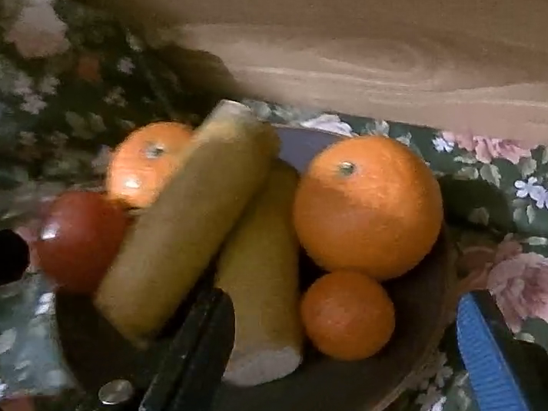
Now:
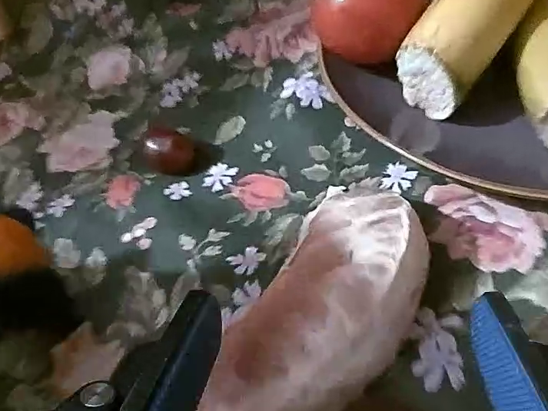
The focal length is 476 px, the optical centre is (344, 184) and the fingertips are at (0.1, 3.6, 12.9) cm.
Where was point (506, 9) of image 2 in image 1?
[194, 241]
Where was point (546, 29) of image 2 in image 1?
[254, 242]
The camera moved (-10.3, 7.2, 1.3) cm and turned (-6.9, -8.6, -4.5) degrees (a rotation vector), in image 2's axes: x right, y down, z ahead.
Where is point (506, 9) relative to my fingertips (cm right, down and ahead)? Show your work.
In image 1: (194, 241)
Lens distortion: too large to triangulate
Depth ≈ 17.7 cm
Right of the camera ≈ 6.6 cm
Down from the camera ≈ -7.1 cm
From the fingertips = (right, down, depth) - fingertips = (6.6, -7.1, 17.7) - (0.1, 3.6, 12.9) = (6.5, -10.7, 4.8) cm
Would the fingertips close on that exact spot? no
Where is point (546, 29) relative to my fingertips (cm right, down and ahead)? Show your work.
In image 1: (254, 242)
Lens distortion: too large to triangulate
Depth ≈ 18.5 cm
Right of the camera ≈ 8.8 cm
Down from the camera ≈ -6.7 cm
From the fingertips = (right, down, depth) - fingertips = (8.8, -6.7, 18.5) - (0.1, 3.6, 12.9) = (8.7, -10.3, 5.6) cm
Would the fingertips close on that exact spot? no
